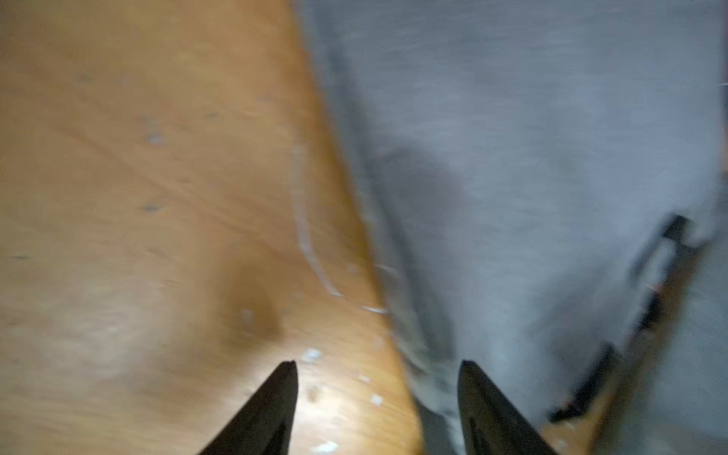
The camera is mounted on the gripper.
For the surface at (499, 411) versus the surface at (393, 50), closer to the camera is the surface at (499, 411).
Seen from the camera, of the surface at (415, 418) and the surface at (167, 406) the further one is the surface at (415, 418).
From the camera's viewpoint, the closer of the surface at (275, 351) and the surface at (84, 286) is the surface at (84, 286).
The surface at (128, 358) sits 9 centimetres from the camera.
